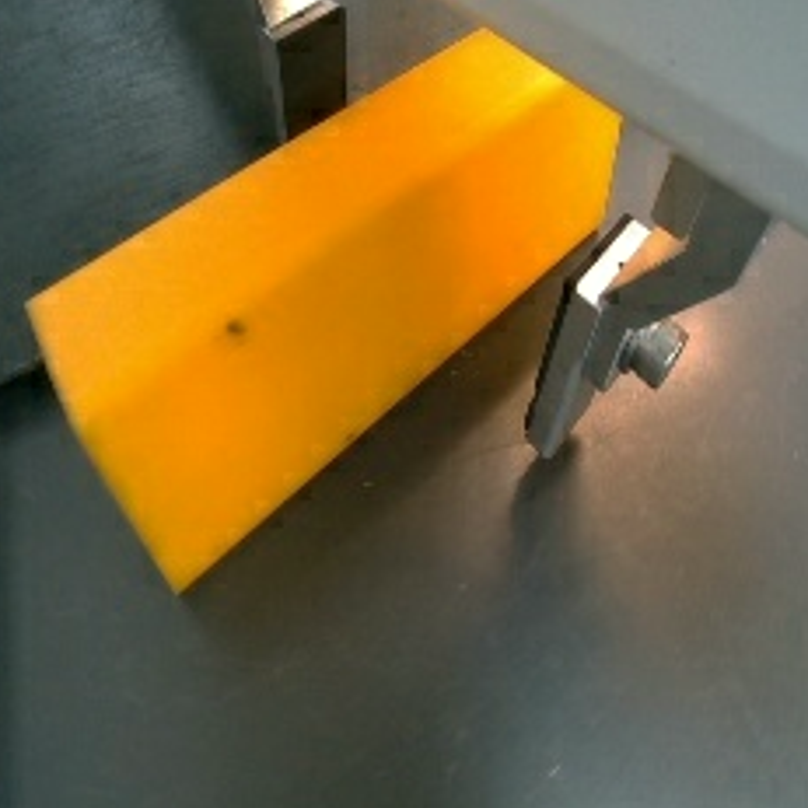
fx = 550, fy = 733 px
[request] Actual length of the block at column 222, row 355, please. [inches] Just the number.
[reply] 5.8
[request] Tell me the distance from the camera to the block at column 222, row 355. [inches] Just the number.
[reply] 4.0
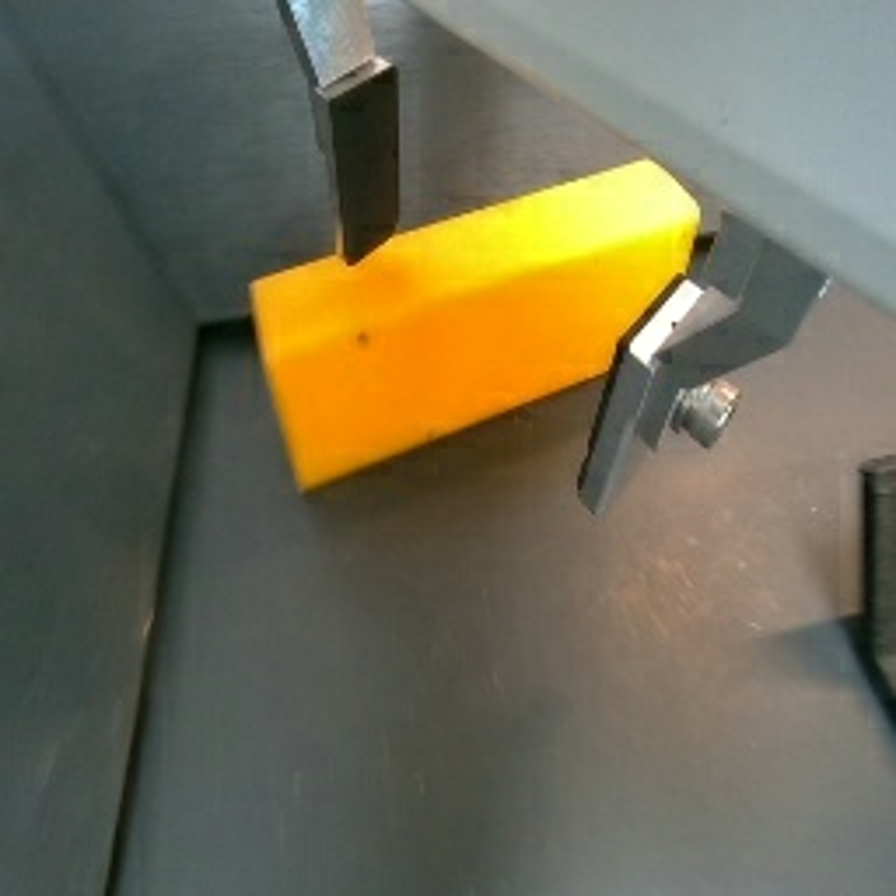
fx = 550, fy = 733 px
[request] Tell me the distance from the camera to the block at column 453, row 323. [inches] Just the number.
[reply] 6.9
